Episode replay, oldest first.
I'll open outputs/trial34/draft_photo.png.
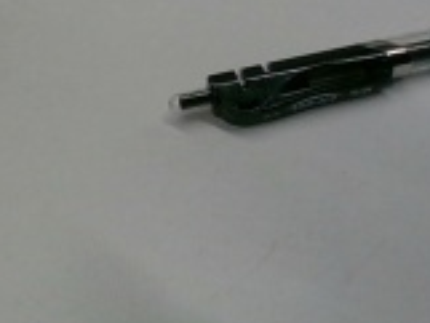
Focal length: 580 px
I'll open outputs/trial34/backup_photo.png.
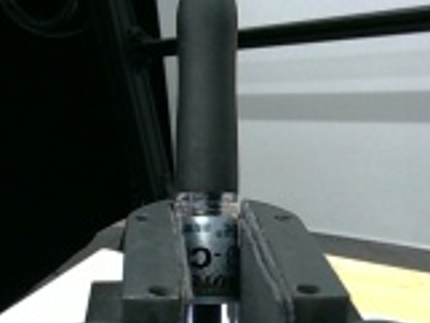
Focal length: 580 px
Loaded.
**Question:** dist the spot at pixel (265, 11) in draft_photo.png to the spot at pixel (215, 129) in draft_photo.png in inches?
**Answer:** 2.1

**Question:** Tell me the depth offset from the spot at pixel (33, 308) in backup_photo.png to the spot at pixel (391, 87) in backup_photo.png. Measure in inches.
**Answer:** 36.5

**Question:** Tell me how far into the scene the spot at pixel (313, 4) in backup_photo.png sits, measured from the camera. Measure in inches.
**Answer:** 55.5

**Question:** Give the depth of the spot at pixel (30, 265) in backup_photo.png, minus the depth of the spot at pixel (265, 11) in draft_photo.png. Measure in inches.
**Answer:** 48.1

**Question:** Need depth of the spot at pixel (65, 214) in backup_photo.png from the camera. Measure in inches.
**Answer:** 59.1

